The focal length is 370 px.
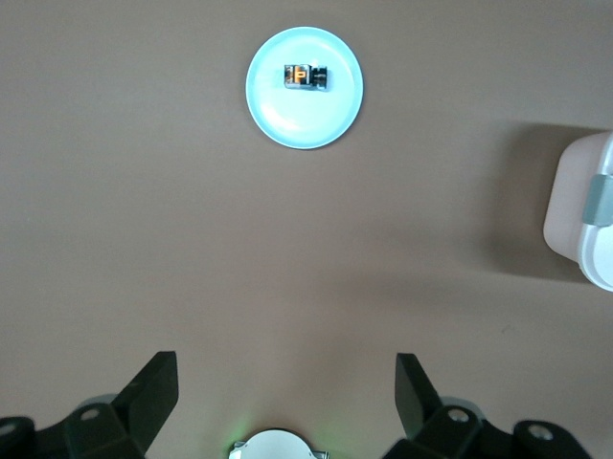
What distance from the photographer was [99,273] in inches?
26.57

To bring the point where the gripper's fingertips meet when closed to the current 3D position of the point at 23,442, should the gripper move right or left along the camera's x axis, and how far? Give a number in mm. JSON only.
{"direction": "left", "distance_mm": 64}

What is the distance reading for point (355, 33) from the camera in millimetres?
586

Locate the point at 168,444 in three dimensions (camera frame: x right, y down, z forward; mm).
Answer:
(-284, 424, 739)

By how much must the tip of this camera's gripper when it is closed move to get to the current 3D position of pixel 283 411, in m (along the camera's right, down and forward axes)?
(-0.041, 0.283, 0.551)

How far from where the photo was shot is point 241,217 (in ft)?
2.122

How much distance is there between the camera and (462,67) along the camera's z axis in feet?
1.933

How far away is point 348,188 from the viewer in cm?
63.1

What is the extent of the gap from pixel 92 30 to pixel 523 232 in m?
0.794

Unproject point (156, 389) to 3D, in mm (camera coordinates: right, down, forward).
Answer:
(-54, 56, 131)

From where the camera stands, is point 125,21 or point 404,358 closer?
point 404,358

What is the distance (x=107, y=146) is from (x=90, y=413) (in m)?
0.631

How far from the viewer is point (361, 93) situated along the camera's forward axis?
588 millimetres

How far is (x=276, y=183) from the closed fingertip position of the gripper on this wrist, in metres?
0.494

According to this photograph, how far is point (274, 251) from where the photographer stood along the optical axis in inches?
25.84

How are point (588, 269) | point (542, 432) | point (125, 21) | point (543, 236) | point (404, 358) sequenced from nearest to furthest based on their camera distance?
point (542, 432), point (404, 358), point (588, 269), point (125, 21), point (543, 236)

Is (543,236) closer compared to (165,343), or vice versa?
(543,236)

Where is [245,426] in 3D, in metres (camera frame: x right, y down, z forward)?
(-0.125, 0.379, 0.725)

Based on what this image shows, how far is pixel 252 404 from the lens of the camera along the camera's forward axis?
715 millimetres

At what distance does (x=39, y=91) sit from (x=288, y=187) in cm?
44.8

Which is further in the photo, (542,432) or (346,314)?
(346,314)

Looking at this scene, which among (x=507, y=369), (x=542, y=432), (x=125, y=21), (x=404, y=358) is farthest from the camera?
(x=507, y=369)

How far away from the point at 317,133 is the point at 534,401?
64.0 centimetres

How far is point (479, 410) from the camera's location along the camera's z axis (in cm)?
70.2

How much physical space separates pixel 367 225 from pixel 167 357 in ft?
1.729

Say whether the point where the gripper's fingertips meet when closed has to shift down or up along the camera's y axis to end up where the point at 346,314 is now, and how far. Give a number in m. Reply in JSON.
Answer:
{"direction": "down", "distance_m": 0.084}

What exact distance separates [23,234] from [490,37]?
866 mm
